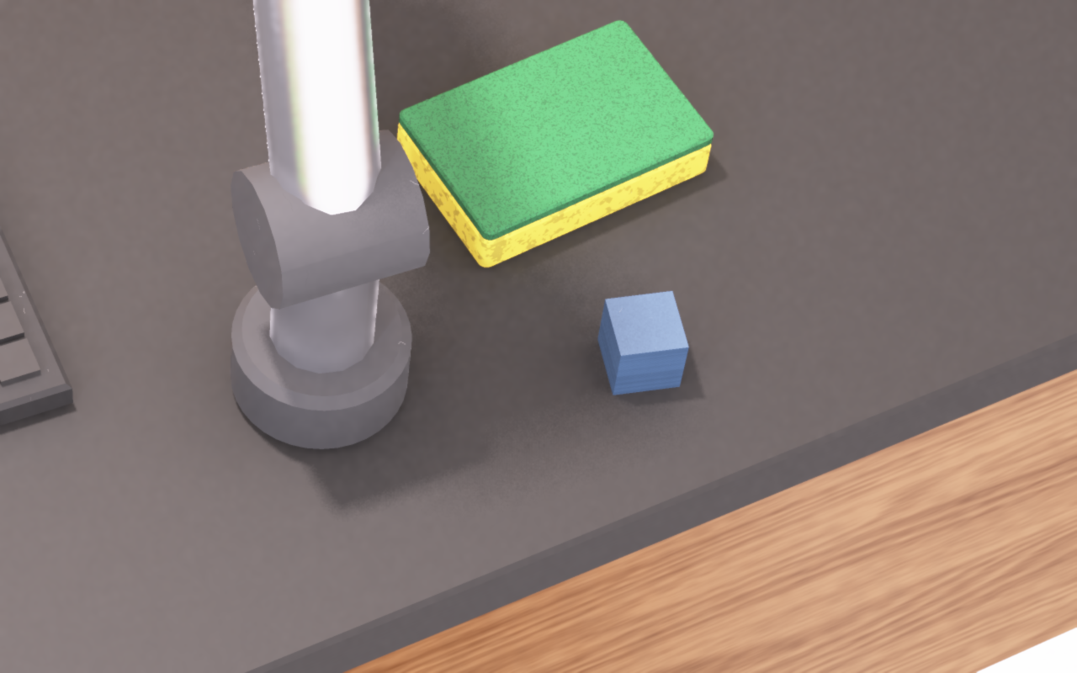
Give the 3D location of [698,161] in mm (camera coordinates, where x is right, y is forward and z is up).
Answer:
(67, 1335, 74)

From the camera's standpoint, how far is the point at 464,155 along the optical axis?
4.292 feet

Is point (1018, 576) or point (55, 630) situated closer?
point (55, 630)

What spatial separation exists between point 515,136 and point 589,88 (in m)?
0.04

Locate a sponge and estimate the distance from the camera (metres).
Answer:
[554,142], 1.317 metres

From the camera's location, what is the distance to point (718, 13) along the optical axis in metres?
1.40

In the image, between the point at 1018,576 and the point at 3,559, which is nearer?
the point at 3,559

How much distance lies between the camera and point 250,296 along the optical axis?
4.091 ft

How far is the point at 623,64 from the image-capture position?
1345mm

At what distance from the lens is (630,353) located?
49.44 inches

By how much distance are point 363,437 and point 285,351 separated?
4.9cm

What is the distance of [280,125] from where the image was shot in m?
1.14

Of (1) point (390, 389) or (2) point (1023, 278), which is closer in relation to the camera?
(1) point (390, 389)

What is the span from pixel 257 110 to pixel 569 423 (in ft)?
0.66

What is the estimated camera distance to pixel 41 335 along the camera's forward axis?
1.25 m

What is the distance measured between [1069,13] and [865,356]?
0.22 metres

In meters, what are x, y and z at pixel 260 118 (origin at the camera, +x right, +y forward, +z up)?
(-0.117, 1.342, 0.092)

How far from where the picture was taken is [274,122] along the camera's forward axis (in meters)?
1.14
